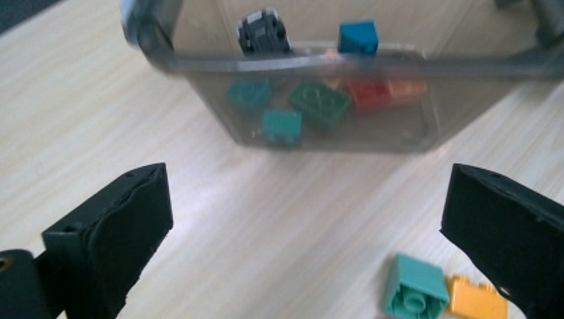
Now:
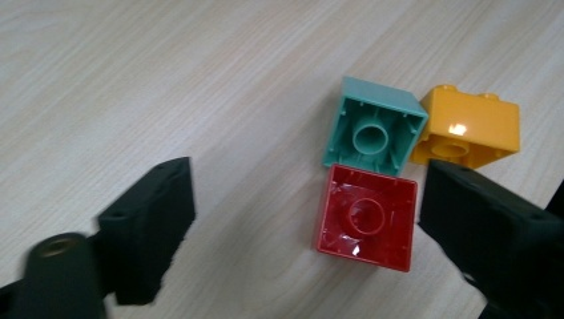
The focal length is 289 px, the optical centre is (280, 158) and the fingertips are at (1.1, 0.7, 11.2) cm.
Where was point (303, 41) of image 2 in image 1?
[370, 216]
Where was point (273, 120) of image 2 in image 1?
[352, 272]
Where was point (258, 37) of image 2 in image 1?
[342, 211]
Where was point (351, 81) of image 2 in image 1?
[403, 260]
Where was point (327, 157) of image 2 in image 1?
[387, 309]
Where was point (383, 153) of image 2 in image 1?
[423, 308]
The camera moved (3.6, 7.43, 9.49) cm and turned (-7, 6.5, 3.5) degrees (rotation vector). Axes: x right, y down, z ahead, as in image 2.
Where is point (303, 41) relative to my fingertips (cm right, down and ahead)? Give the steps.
Match in image 1: (370, 216)
Lens distortion: small
Corrected for the turn = (370, 216) rotated by (7, -6.5, -3.5) degrees = (336, 174)
Parallax in y = 174 - 41 = 133 px
Pixels from centre = 174 - 158 = 16 px
Depth = (focal length · move down - pixels from centre · move ahead) / parallax = (289 · 7.43 - 16 · 9.49) / 133 = (2147.27 - 151.84) / 133 = 1995.43 / 133 = 15.0 cm
Right of the camera = (x - centre x) · depth / focal length = (303 - 280) · 15.0 / 289 = 1.2 cm
Down from the camera = (y - centre y) · depth / focal length = (41 - 158) · 15.0 / 289 = -6.1 cm
From the fingertips = (right, down, depth) - fingertips = (1.2, -6.1, 15.0) - (1.1, 0.7, 11.2) = (0.1, -6.8, 3.8) cm
Is that point where the fingertips would close? no
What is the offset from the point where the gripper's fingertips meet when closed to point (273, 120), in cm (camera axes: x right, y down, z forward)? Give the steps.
Match in image 1: (352, 272)
Lens distortion: small
Corrected for the turn = (352, 272) rotated by (7, -6.5, -3.5) degrees = (321, 228)
Parallax in y = 228 - 120 = 108 px
Pixels from centre = 228 - 158 = 70 px
Depth = (focal length · move down - pixels from centre · move ahead) / parallax = (289 · 7.43 - 70 · 9.49) / 108 = (2147.27 - 664.3) / 108 = 1482.97 / 108 = 13.7 cm
Right of the camera = (x - centre x) · depth / focal length = (273 - 280) · 13.7 / 289 = -0.3 cm
Down from the camera = (y - centre y) · depth / focal length = (120 - 158) · 13.7 / 289 = -1.8 cm
From the fingertips = (right, down, depth) - fingertips = (-0.3, -1.8, 13.7) - (1.1, 0.7, 11.2) = (-1.4, -2.5, 2.5) cm
Is that point where the fingertips would close? no
